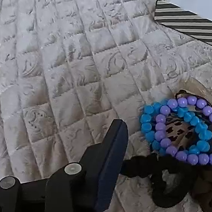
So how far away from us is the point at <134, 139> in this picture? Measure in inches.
8.3 in from the camera.
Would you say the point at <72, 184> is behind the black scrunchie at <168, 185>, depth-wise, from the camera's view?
No
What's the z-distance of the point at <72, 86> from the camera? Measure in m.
Looks like 0.240 m.
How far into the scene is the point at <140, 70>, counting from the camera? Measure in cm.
Roughly 24.6 cm from the viewpoint.
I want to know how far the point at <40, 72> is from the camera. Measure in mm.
The point at <40, 72> sits about 250 mm away.
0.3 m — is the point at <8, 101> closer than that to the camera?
Yes
